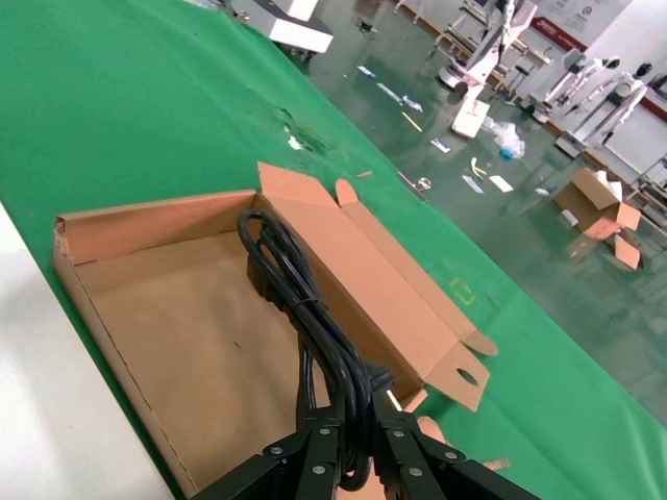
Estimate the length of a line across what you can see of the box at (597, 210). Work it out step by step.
Real span ≈ 61.7 cm
Opposite edges: (567, 185), (619, 229)
Apparent span = sqrt((619 - 567)^2 + (229 - 185)^2) = 68 px
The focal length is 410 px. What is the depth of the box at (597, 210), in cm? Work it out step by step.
Distance from the camera = focal length * real span / apparent span = 410 * 61.7 / 68 = 372.0 cm
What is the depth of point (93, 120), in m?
0.425
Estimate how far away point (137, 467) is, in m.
0.235
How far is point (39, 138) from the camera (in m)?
0.372
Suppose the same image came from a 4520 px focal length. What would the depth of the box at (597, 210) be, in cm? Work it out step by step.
Distance from the camera = focal length * real span / apparent span = 4520 * 61.7 / 68 = 4101.2 cm
